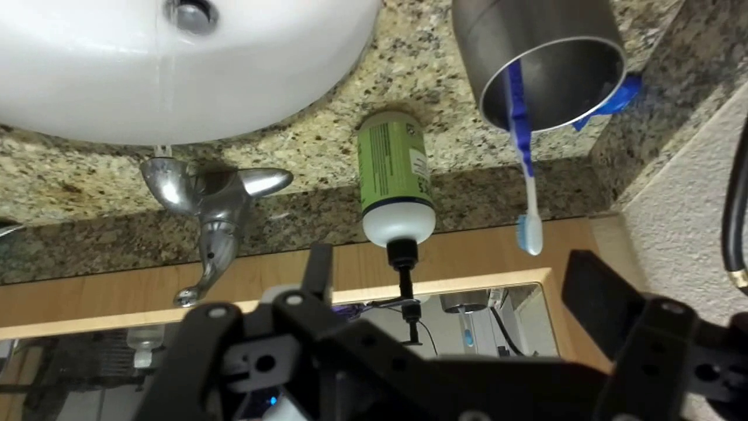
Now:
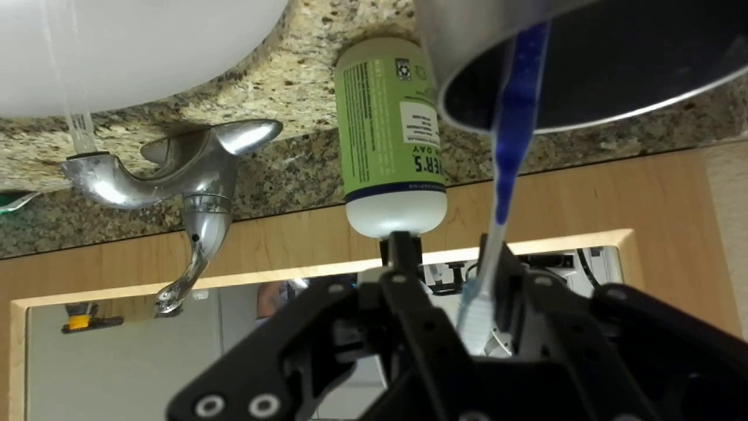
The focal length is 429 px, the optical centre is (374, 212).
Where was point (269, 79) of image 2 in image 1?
[306, 132]
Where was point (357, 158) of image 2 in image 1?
[379, 180]
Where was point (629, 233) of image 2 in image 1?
[549, 271]
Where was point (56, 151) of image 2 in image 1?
[89, 175]
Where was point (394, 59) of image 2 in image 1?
[405, 124]
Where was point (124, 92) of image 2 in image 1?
[187, 128]
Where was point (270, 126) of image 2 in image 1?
[284, 176]
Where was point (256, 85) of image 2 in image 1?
[294, 136]
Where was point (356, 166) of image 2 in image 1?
[378, 185]
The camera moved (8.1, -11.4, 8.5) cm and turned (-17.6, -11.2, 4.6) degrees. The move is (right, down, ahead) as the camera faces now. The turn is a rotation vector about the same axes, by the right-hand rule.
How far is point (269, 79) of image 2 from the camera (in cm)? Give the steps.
Match in image 1: (306, 132)
Lens distortion: small
With the camera's turn undone = (306, 132) rotated by (17.6, 11.2, -4.6) degrees = (376, -12)
Parallax in x = 376 - 269 = 107 px
Pixels from centre = 376 - 374 = 2 px
Depth = (focal length * move right - pixels from centre * move ahead) / parallax = (429 * 8.1 - 2 * 8.5) / 107 = (3474.9 - 17) / 107 = 3457.9 / 107 = 32.3 cm
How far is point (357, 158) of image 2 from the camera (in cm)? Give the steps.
Match in image 1: (379, 180)
Lens distortion: small
With the camera's turn undone = (379, 180) rotated by (17.6, 11.2, -4.6) degrees = (460, 33)
Parallax in y = 33 - 158 = -125 px
Pixels from centre = 33 - 212 = -179 px
Depth = (focal length * move down - pixels from centre * move ahead) / parallax = (429 * (-11.4) - (-179) * 8.5) / (-125) = (-4890.6 - (-1521.5)) / (-125) = -3369.1 / (-125) = 27.0 cm
